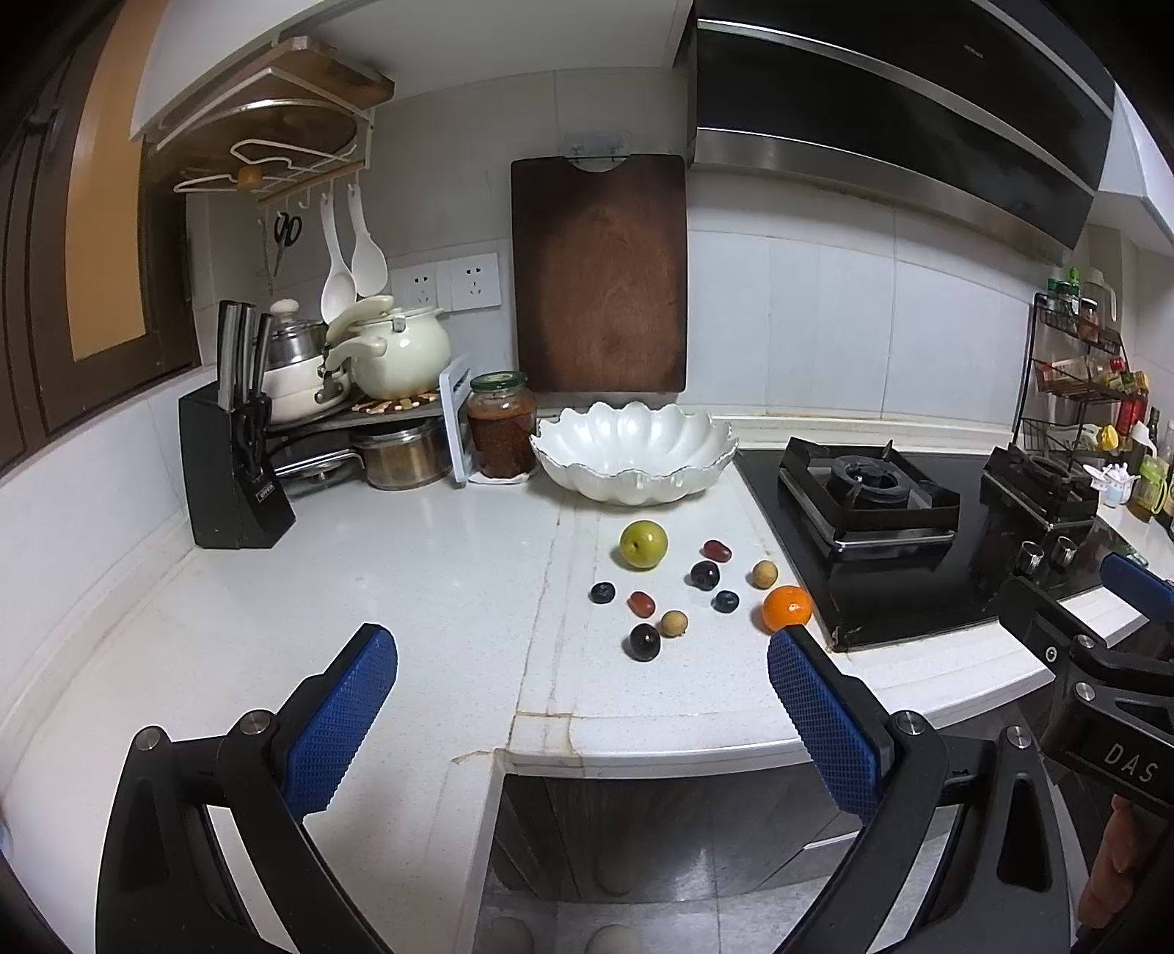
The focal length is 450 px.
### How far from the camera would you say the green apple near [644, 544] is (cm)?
43.4cm

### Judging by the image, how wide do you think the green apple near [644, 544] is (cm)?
4.9cm

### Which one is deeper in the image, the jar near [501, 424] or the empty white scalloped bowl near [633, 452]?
the empty white scalloped bowl

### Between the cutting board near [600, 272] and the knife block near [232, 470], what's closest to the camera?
the knife block

